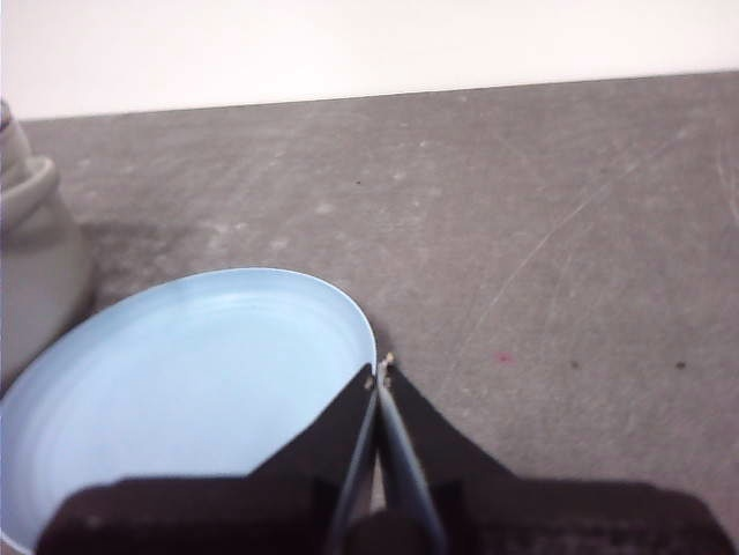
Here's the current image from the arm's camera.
- Distance of the surface at [635, 274] from the lens?
- Approx. 13.3in.
- Depth ordering question: the surface at [700, 298] in front of the surface at [587, 29] relative to the camera? Write 1 for yes and 0 for no.
- 1
- Looking at this photo, what's the depth of the surface at [140, 71]?
- Approx. 30.4in.
- Distance of the surface at [602, 224] from the lens?
- Approx. 15.4in.
- Does the surface at [305, 184] appear closer to the camera than the surface at [385, 356] in this picture? Write 1 for yes and 0 for no.
- 0
- Give an estimate of the distance between the surface at [635, 274] and the surface at [587, 29].
- Approx. 17.6in.
